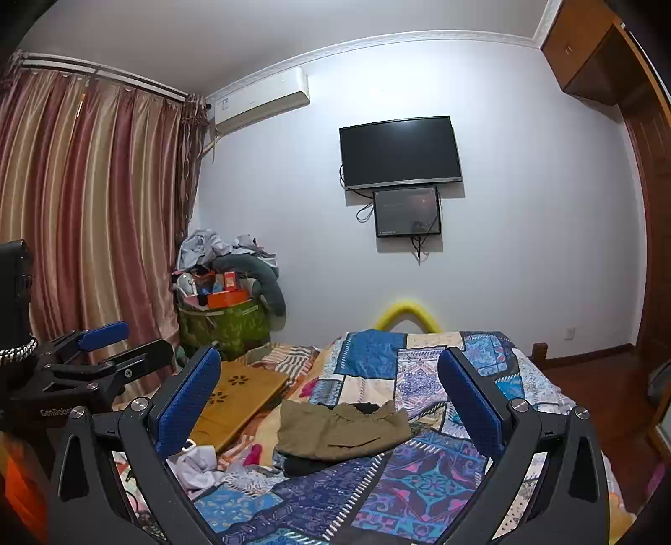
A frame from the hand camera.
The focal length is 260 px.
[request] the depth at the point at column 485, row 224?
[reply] about 1.35 metres
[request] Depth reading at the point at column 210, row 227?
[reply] about 2.05 metres
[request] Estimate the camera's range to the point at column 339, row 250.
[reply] about 1.69 metres
